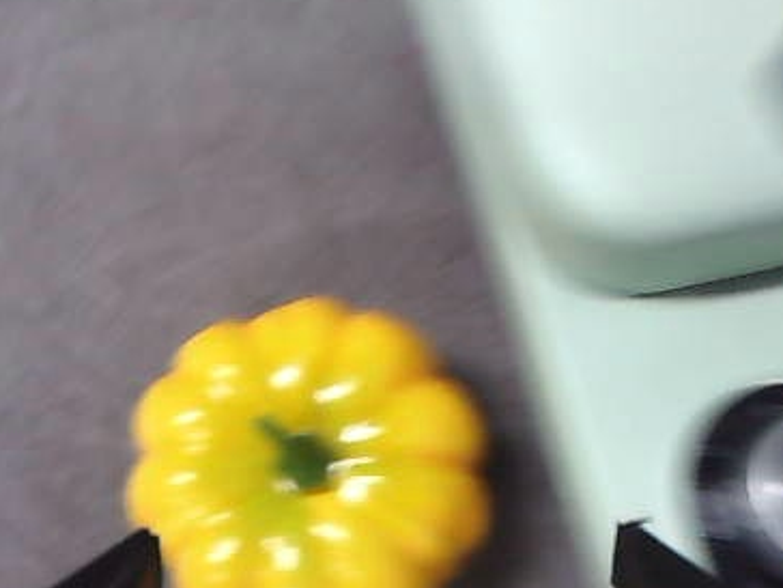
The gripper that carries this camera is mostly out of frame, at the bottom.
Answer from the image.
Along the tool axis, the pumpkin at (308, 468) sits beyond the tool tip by 8.4 cm.
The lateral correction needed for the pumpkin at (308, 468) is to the left.
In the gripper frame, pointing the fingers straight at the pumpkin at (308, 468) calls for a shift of 1.8 cm to the left and 3.4 cm down.
